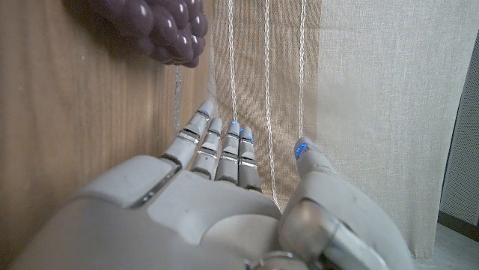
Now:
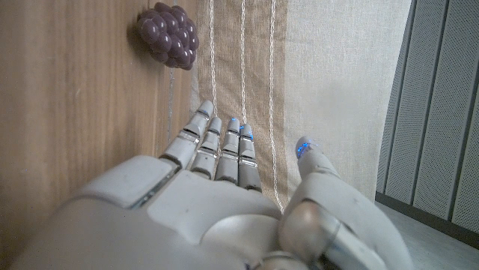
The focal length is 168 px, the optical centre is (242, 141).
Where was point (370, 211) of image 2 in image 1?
on the gripper
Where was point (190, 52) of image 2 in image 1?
[193, 38]
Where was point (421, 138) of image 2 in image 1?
out of view
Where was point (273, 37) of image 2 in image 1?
[304, 26]
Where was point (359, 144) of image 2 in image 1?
[416, 154]
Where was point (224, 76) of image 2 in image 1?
[244, 76]
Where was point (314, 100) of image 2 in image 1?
[356, 100]
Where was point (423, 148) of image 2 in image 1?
out of view
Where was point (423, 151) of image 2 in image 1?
out of view
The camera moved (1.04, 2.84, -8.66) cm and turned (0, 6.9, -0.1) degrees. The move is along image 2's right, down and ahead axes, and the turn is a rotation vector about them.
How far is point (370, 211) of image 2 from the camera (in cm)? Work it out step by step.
Same point in image 1: it moves with the camera, so can't triangulate
Depth by eye ≈ 6.1 cm
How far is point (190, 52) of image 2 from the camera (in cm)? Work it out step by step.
Same point in image 1: (193, 38)
Lens distortion: small, but non-square pixels can throw off triangulation
Depth by eye ≈ 22.4 cm
